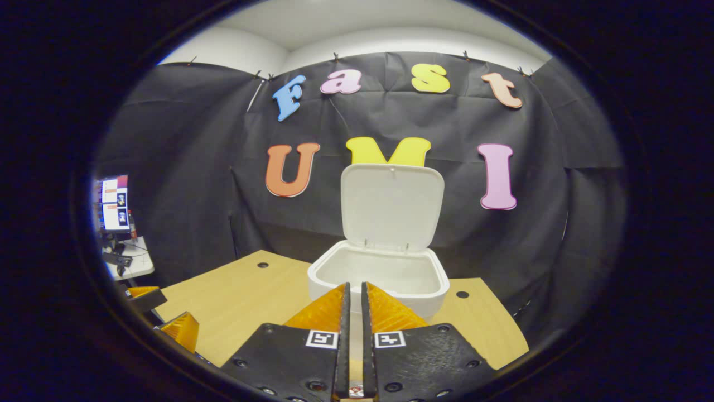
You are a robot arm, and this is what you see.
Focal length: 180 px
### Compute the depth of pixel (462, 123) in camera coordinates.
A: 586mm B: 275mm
A: 586mm

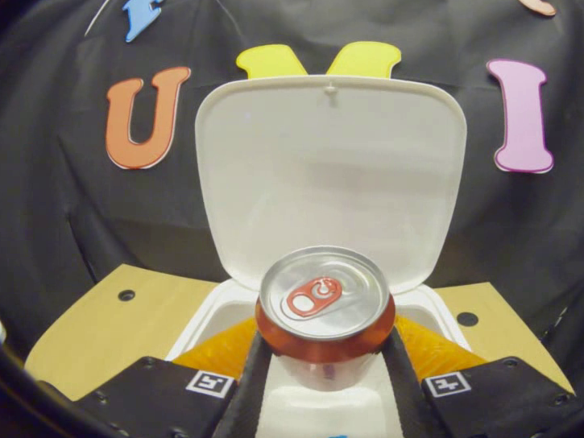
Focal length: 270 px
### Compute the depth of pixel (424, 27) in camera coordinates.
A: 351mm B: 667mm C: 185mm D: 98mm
A: 351mm

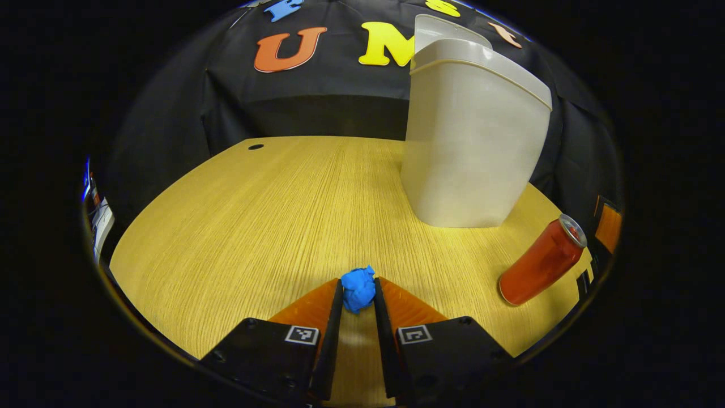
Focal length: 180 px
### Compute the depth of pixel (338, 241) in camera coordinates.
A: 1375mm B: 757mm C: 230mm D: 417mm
C: 230mm

